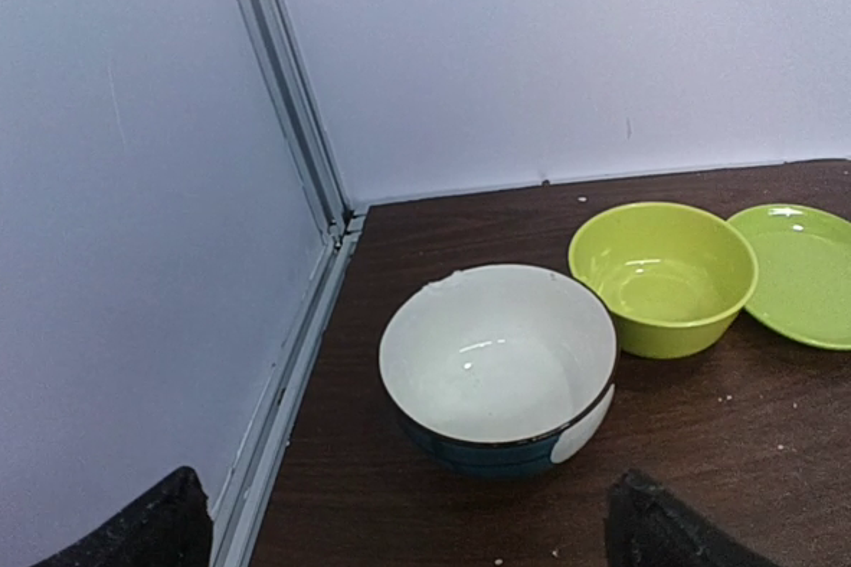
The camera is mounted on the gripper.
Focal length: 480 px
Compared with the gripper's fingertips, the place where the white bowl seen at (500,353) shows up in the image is higher.
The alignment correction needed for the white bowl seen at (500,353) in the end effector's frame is 5.2 centimetres right and 7.1 centimetres down.
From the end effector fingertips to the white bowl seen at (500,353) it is 17.5 centimetres.
